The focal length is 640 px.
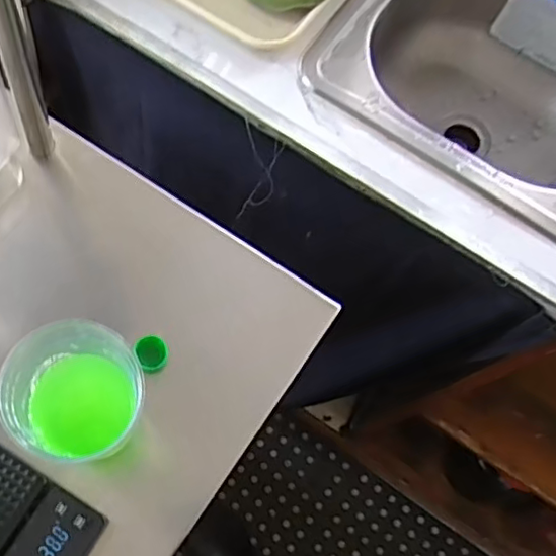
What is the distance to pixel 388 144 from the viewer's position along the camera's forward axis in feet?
2.263

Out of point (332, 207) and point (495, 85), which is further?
point (495, 85)

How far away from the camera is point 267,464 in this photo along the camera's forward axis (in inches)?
51.87

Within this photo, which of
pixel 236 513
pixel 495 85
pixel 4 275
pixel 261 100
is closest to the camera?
pixel 4 275

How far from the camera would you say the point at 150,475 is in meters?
0.846

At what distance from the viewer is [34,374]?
433 mm

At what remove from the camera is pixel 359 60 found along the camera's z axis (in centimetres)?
72.4

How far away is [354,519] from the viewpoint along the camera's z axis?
1.308 m

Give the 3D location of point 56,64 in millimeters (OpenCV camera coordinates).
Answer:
(-290, -272, 820)

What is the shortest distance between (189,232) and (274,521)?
85.5cm

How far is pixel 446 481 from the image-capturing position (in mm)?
1288

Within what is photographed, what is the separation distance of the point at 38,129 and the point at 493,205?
442 millimetres

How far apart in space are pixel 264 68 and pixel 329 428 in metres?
0.817

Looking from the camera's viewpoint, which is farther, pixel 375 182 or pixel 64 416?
pixel 375 182

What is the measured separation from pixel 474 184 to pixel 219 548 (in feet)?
2.865

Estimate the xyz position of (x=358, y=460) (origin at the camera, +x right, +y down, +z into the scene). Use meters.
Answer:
(0.155, 0.380, 1.327)

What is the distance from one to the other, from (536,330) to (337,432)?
0.689 meters

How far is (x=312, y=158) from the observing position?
2.238ft

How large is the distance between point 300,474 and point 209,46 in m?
0.906

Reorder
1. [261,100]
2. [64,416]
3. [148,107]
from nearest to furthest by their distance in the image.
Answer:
[64,416], [261,100], [148,107]

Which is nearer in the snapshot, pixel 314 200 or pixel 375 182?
pixel 375 182

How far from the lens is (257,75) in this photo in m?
0.702

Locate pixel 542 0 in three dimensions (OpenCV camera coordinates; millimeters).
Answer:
(279, -299, 809)
